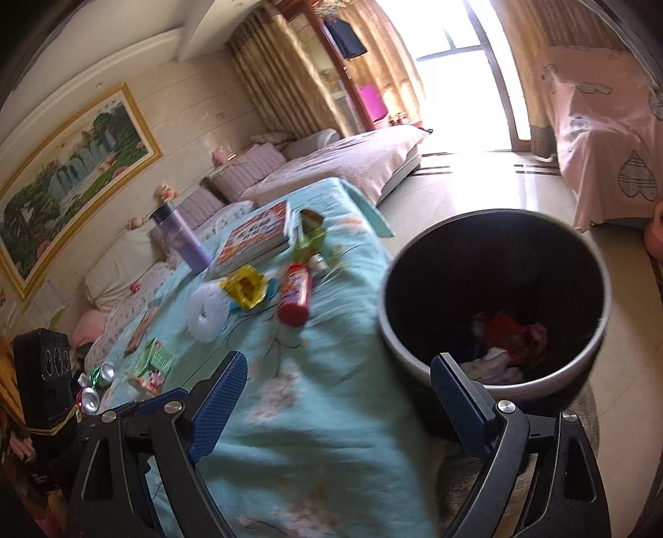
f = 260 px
> What depth does the camera see the purple bottle at, in mm? No need to be exact.
487 millimeters.
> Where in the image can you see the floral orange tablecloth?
No floral orange tablecloth visible.
> Find a red tube. Give the pixel, then the depth in mm.
<295, 294>, 248 millimeters
> Where in the image can you see a white netted puff?
<206, 308>
> At which pixel can you see a yellow wrapper, and how far away, in mm?
<245, 287>, 283 millimeters
